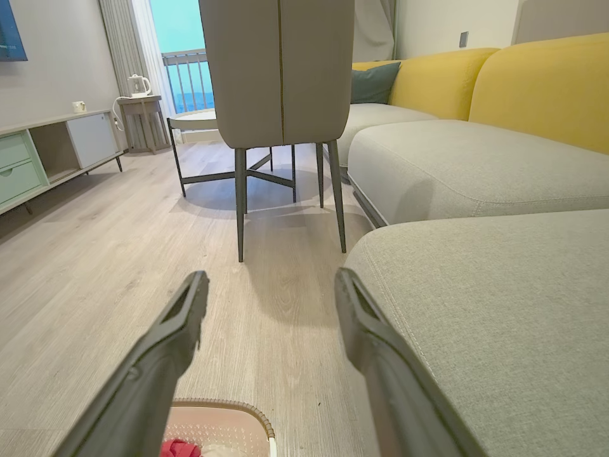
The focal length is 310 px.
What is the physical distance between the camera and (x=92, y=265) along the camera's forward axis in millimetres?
1132

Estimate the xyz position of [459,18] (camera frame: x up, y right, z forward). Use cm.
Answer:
(145.8, 107.2, 223.6)

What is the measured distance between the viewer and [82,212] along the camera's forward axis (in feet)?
5.478

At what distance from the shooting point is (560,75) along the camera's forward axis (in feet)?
3.951

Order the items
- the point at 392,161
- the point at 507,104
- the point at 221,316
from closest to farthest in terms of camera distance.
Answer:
the point at 221,316 → the point at 392,161 → the point at 507,104

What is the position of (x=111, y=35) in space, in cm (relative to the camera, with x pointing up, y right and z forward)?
(194.3, -192.1, 284.5)

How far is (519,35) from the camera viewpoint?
1763mm

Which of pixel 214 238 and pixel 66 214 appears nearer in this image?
pixel 214 238

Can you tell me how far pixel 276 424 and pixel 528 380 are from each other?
0.460 meters

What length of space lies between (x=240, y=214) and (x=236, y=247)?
17.8 centimetres

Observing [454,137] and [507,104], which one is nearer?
[454,137]

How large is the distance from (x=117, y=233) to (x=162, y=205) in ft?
1.094

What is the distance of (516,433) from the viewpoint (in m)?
0.242

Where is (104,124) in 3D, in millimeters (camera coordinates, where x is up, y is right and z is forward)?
(782, -1491, 2139)

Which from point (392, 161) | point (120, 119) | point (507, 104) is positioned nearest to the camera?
point (392, 161)

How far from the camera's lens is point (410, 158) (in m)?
0.954

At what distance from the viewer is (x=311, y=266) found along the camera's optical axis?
1.056 meters

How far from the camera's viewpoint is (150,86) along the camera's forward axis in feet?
10.222

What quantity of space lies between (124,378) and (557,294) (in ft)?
1.375

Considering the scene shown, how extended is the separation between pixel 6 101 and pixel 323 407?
241.9 cm

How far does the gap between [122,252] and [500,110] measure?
1.787m

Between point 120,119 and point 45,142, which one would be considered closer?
point 45,142

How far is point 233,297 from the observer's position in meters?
0.924
